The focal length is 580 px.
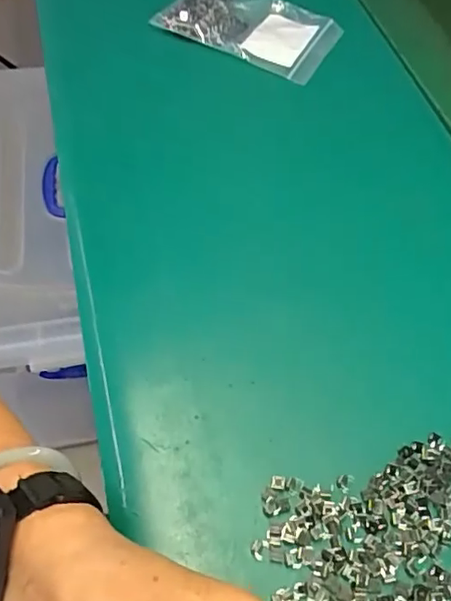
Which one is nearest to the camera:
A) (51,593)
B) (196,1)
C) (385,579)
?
(51,593)

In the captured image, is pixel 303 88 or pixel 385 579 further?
pixel 303 88

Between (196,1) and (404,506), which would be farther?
(196,1)

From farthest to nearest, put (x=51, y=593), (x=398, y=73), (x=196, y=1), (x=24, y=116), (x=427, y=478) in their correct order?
(x=24, y=116) → (x=196, y=1) → (x=398, y=73) → (x=427, y=478) → (x=51, y=593)

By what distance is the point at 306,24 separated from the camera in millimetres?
557

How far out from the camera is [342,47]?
0.541m

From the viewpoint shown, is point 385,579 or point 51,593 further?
point 385,579

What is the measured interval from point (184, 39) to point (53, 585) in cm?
47.2

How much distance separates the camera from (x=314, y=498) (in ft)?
0.926

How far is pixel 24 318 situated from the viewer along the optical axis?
79.3 centimetres

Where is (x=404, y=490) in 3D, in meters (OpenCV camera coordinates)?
(0.092, 0.098, 0.284)

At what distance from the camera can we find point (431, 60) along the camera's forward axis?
580 millimetres

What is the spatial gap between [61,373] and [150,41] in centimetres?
45.7

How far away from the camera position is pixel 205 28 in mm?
534

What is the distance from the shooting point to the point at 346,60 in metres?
0.518

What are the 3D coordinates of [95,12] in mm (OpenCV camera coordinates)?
(-123, -275, 588)

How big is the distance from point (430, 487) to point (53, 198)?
0.799 m

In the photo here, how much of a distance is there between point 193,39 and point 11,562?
45.9 centimetres

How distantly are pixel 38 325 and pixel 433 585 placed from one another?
25.10 inches

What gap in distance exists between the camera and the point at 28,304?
804mm

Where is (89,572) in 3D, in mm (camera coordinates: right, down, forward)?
(-50, 101, 208)

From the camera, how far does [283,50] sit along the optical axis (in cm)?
53.1

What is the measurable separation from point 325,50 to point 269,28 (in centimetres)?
5.4
